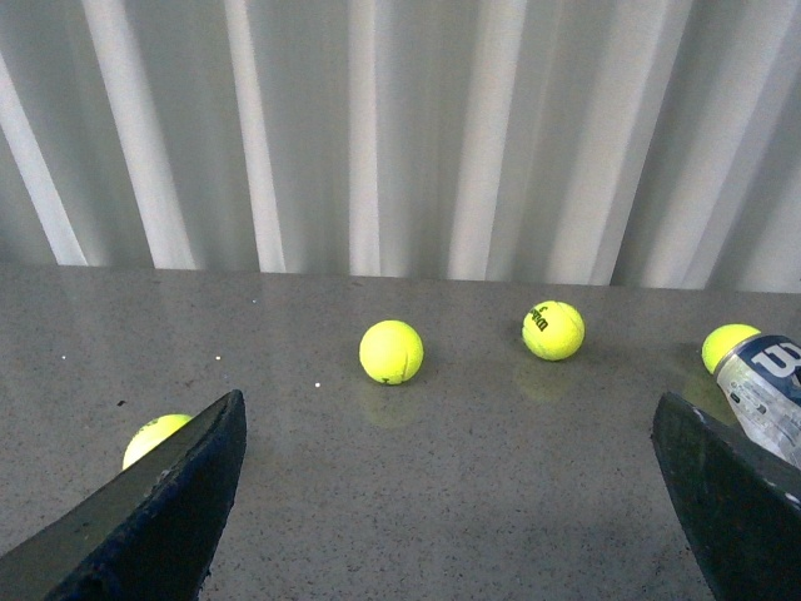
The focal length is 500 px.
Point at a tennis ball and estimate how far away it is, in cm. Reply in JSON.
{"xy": [391, 349], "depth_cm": 50.7}
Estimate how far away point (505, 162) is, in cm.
65.2
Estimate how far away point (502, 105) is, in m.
0.613
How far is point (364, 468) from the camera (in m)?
0.437
